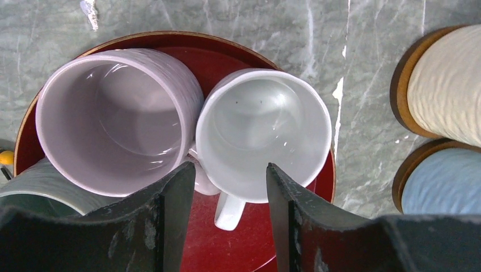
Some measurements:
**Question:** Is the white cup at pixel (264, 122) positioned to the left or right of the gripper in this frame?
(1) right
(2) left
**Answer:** (1)

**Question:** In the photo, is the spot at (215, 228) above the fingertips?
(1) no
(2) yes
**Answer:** (1)

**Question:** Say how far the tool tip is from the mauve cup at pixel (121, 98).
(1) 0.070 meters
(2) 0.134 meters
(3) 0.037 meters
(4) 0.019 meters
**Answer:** (2)

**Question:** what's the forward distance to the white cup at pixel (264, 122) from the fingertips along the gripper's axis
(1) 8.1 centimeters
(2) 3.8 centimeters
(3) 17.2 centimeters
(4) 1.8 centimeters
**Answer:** (1)

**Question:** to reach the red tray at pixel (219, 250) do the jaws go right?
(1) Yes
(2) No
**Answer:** (2)

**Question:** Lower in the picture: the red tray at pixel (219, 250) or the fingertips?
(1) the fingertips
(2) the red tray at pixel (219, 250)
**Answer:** (2)

